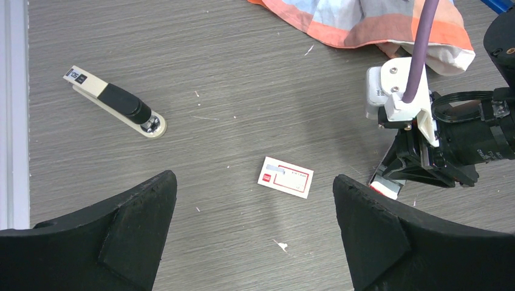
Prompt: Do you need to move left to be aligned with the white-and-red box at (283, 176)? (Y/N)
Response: N

